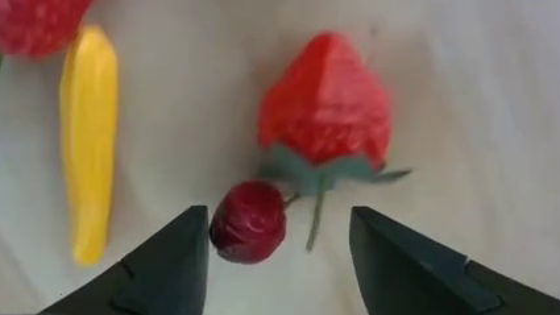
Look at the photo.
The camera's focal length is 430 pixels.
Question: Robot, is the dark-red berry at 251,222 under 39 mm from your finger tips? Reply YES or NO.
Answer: YES

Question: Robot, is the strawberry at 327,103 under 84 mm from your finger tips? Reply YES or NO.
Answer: YES

